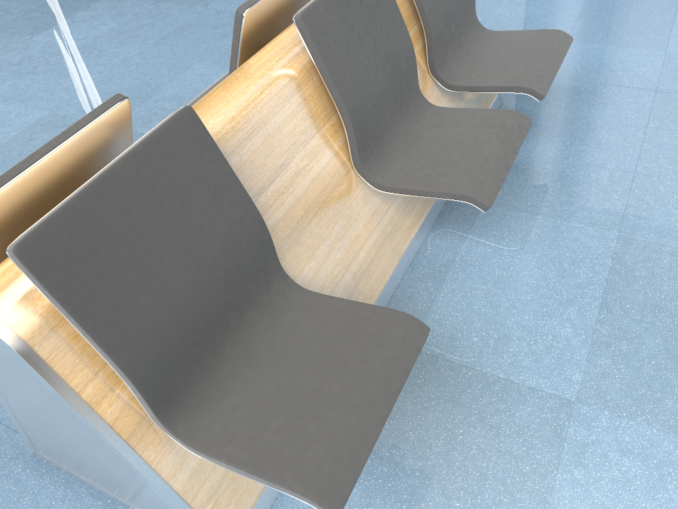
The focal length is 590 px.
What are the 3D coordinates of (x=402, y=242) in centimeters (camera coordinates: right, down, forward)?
(22, -4, 207)

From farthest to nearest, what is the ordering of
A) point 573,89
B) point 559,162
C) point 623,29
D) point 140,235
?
point 623,29 > point 573,89 > point 559,162 > point 140,235

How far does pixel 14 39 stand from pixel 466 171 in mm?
3781

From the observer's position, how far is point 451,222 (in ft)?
7.33

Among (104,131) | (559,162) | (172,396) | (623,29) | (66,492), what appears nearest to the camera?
(172,396)

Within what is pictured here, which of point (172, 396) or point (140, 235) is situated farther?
point (172, 396)

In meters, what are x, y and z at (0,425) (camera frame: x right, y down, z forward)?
(-1.04, 0.52, 1.80)

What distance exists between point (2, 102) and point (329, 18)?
2.64 m

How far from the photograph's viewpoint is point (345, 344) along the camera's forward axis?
137 centimetres

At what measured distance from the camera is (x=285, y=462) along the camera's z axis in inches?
46.0

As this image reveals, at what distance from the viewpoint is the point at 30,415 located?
1386 mm

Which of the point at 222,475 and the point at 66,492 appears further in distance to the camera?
the point at 66,492

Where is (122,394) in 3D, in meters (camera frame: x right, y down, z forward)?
(-0.44, 0.28, 1.19)

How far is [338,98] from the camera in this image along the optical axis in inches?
66.1

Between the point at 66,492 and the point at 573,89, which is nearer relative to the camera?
the point at 66,492

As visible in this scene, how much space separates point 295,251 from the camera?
1.62 m

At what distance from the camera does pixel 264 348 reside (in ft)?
4.62

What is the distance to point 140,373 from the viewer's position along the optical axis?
1.15 metres

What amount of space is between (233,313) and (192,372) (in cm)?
17

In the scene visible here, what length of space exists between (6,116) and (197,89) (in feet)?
3.57

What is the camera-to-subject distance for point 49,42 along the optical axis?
13.2 feet

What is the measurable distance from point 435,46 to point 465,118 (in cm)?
34

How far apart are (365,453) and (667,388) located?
3.19 ft
